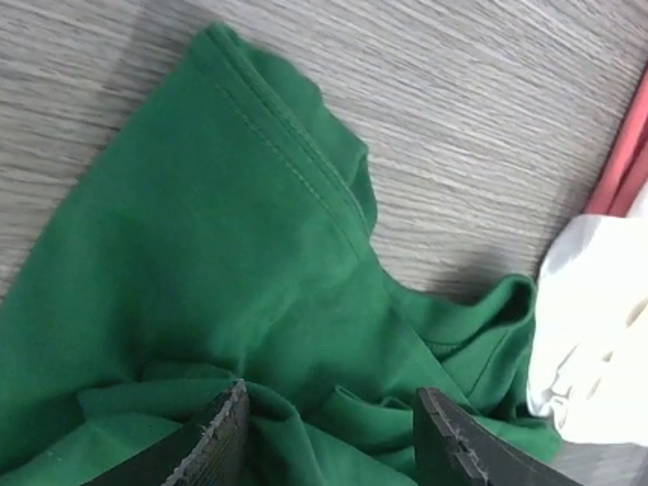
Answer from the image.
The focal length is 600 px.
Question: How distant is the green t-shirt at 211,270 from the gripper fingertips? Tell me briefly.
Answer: The gap from the gripper tips to the green t-shirt at 211,270 is around 2.0 inches.

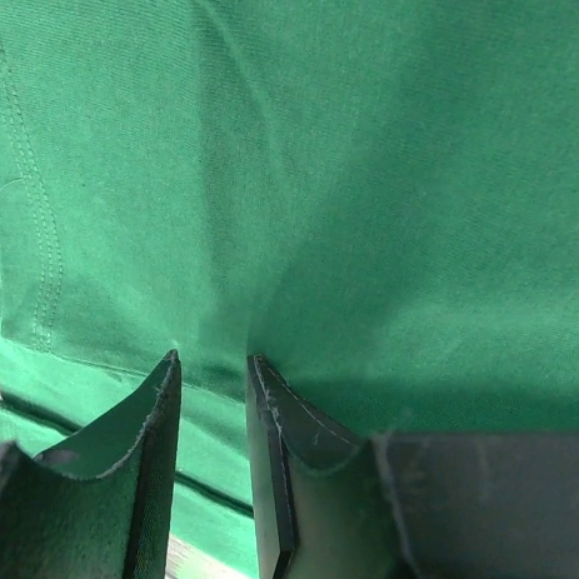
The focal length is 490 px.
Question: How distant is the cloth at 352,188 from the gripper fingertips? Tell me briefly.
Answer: The gap from the gripper tips to the cloth at 352,188 is around 2.7 inches.

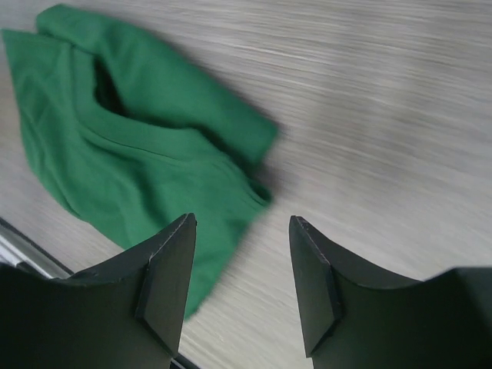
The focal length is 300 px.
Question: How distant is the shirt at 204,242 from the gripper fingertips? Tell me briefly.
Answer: The gap from the gripper tips to the shirt at 204,242 is around 4.0 inches.

